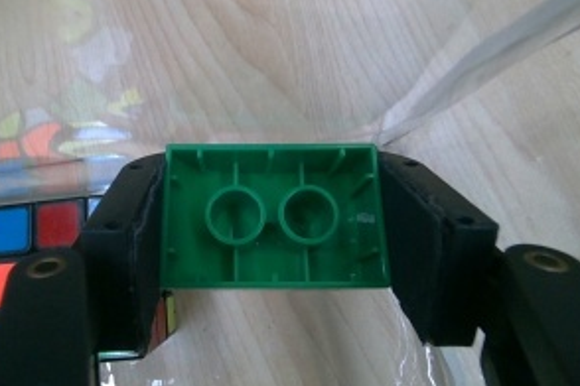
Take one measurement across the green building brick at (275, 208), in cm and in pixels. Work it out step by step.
Real size: about 3.1 cm
Edges: (275, 144), (275, 286)
Size in the image = 286 - 144 = 142 px
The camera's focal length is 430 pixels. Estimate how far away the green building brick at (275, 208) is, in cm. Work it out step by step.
Depth = focal length * real size / size in the image = 430 * 3.1 / 142 = 9.4 cm
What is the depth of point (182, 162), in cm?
10.7
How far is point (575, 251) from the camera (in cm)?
19.2
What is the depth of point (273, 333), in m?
0.188
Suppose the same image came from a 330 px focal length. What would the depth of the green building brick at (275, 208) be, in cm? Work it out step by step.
Depth = focal length * real size / size in the image = 330 * 3.1 / 142 = 7.2 cm
